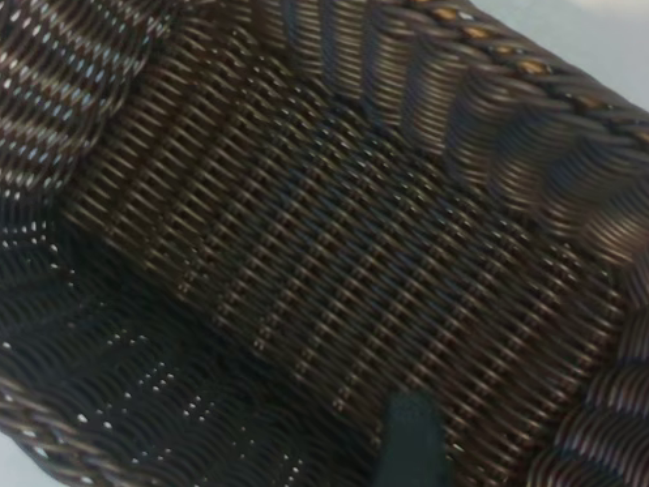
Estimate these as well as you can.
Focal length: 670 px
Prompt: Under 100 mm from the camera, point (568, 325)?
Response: no

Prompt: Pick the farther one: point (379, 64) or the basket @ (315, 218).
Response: the basket @ (315, 218)

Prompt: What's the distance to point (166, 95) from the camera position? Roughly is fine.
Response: 294 mm

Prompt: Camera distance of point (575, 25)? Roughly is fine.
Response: 294 mm

